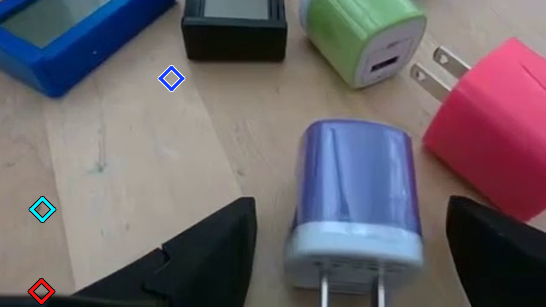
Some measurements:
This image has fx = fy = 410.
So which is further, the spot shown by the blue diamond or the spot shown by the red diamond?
The spot shown by the blue diamond
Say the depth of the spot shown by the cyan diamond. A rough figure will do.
5 in
